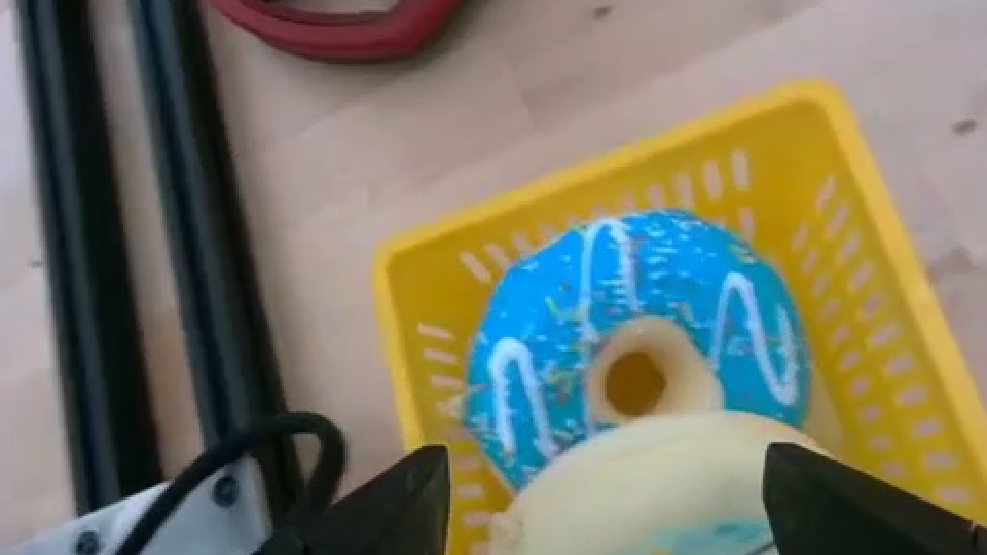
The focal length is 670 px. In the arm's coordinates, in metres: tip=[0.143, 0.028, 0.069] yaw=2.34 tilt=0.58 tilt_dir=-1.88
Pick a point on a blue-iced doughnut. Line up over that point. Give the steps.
Blue-iced doughnut: pixel (652, 274)
Spot straight below the gripper: (625, 465)
Gap right in the image ≈ 0.004 m
Gap up in the image ≈ 0.042 m
Image right, in the arm's axes = (cos(yaw), sin(yaw)) = (cos(2.34), sin(2.34)) = (-0.696, 0.718)
Image up, in the arm's axes = (-sin(yaw), cos(yaw)) = (-0.718, -0.696)
Move = gap right × image right + gap up × image up = 0.004 × (-0.696, 0.718) + 0.042 × (-0.718, -0.696) = (-0.033, -0.026) m
Target = tip + move = (0.143, 0.028) + (-0.033, -0.026) = (0.110, 0.002) m
Length of the move = √((-0.033)² + (-0.026)²) = 0.042 m
Lined up already (within 0.02 m)? 0.042 ≥ 0.02, so no
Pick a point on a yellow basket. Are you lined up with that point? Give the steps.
Yellow basket: pixel (768, 165)
Spot straight below the gripper: (625, 465)
Gap right in the image ≈ 0.030 m
Gap up in the image ≈ 0.071 m
Image right, in the arm's axes = (cos(yaw), sin(yaw)) = (cos(2.34), sin(2.34)) = (-0.696, 0.718)
Image up, in the arm's axes = (-sin(yaw), cos(yaw)) = (-0.718, -0.696)
Move = gap right × image right + gap up × image up = 0.030 × (-0.696, 0.718) + 0.071 × (-0.718, -0.696) = (-0.072, -0.028) m
Target = tip + move = (0.143, 0.028) + (-0.072, -0.028) = (0.071, 0.000) m
Length of the move = √((-0.072)² + (-0.028)²) = 0.077 m
Lined up (within 0.02 m)? 0.077 ≥ 0.02, so no
